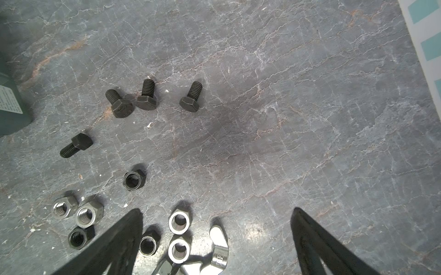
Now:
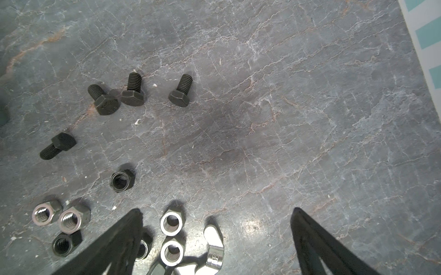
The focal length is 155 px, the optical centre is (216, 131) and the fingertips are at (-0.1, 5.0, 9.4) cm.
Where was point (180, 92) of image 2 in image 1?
[191, 99]
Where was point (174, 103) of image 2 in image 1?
[185, 108]
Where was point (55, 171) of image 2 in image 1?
[72, 168]
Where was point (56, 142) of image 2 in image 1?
[75, 142]
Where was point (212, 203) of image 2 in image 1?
[218, 205]
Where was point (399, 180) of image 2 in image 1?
[403, 189]
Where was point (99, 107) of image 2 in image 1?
[115, 110]
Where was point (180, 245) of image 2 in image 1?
[186, 244]
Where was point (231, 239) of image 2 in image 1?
[235, 240]
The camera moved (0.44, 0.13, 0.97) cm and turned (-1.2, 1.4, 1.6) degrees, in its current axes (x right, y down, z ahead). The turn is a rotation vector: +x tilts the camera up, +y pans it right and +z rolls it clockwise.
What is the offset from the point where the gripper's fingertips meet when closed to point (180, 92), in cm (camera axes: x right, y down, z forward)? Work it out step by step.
Same point in image 1: (191, 99)
Lens distortion: small
Corrected for the turn = (191, 99) rotated by (1.2, -1.4, -1.6) degrees = (186, 96)
Parallax in x = 186 - 180 = 6 px, too small to triangulate
Estimated depth ~ 16.9 cm
Right of the camera ~ -3.9 cm
Down from the camera ~ -4.0 cm
Offset = (right, down, depth) - fingertips = (-3.9, -4.0, 16.9) - (-0.1, 5.0, 9.4) = (-3.8, -9.0, 7.5) cm
Is that point where the fingertips would close? no
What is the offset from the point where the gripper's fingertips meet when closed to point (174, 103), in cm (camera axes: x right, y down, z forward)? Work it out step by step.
Same point in image 1: (185, 108)
Lens distortion: small
Corrected for the turn = (185, 108) rotated by (1.2, -1.4, -1.6) degrees = (180, 105)
Parallax in x = 180 - 174 = 6 px, too small to triangulate
Estimated depth ~ 18.1 cm
Right of the camera ~ -4.9 cm
Down from the camera ~ -3.1 cm
Offset = (right, down, depth) - fingertips = (-4.9, -3.1, 18.1) - (-0.1, 5.0, 9.4) = (-4.8, -8.1, 8.7) cm
Is that point where the fingertips would close? no
